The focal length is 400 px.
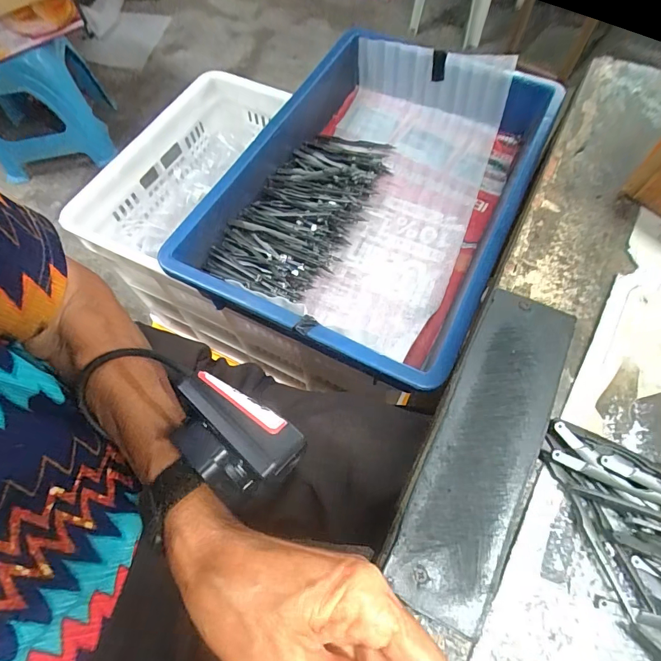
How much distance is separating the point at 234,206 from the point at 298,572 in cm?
36.9

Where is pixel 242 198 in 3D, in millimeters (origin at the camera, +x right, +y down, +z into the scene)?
(-97, -146, 440)

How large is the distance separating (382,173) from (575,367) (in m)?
0.33

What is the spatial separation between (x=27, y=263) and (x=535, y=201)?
1.215 feet

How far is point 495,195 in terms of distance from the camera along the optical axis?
0.49 meters

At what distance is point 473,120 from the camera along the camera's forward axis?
531 millimetres

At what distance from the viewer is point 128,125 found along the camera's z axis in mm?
1305

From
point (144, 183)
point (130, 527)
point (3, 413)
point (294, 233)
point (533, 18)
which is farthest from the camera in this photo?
point (533, 18)

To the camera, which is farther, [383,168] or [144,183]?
[144,183]

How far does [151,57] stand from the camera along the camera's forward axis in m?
1.36

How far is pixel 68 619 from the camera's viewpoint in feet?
0.72

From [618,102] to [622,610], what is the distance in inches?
17.19

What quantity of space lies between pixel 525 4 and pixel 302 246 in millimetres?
1307

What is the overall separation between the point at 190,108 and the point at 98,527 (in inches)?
22.39

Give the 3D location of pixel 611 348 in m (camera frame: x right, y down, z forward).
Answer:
(0.200, 0.013, 0.283)

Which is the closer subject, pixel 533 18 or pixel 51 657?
pixel 51 657

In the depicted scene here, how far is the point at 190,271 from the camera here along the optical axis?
1.200 ft

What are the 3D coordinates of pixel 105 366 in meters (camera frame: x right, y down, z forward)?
(-0.132, 0.021, 0.234)

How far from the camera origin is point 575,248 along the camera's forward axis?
0.32 m

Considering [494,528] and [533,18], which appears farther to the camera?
[533,18]

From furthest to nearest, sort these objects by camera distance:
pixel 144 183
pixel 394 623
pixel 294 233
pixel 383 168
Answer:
pixel 144 183 → pixel 383 168 → pixel 294 233 → pixel 394 623

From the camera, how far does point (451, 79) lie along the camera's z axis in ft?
1.63

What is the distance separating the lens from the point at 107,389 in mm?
227
